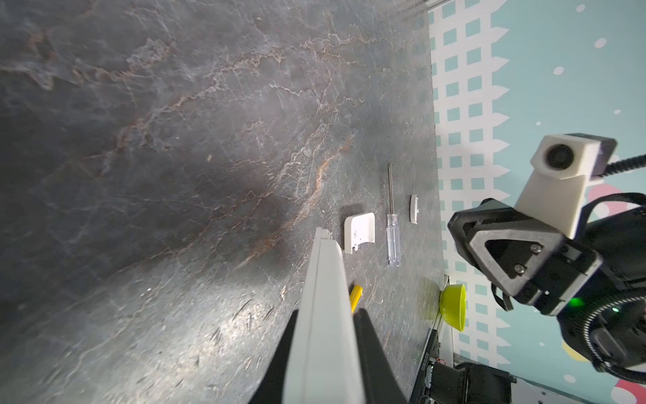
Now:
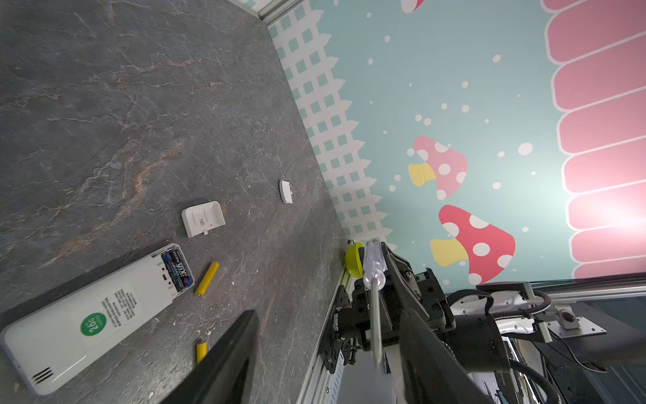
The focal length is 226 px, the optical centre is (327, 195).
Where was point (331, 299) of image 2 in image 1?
[425, 344]
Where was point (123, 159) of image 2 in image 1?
[313, 145]
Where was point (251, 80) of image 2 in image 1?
[409, 72]
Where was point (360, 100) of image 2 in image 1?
[522, 117]
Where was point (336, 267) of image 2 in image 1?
[433, 307]
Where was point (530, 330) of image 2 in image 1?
out of view
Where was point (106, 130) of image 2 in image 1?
[307, 108]
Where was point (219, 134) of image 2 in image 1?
[380, 130]
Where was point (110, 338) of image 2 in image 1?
hidden
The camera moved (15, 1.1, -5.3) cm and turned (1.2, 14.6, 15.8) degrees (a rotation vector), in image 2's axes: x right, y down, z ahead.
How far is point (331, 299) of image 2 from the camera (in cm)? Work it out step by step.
Match in image 1: (425, 344)
Lens distortion: small, but non-square pixels can throw off triangulation
Depth: about 59.1 cm
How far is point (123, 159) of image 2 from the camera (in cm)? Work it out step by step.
Match in image 1: (313, 145)
Lens distortion: small
Without the rotation = (313, 145) rotated by (-1.2, -14.6, -15.8) degrees = (240, 161)
Shift in x = 240 - 123 = 117 px
Pixels from centre = 240 - 327 = -87 px
Depth = (focal length * move right - pixels from centre * move ahead) / shift = (226 * 15 - (-87) * (-5.3)) / 117 = (3390 - 461.1) / 117 = 2928.9 / 117 = 25.0 cm
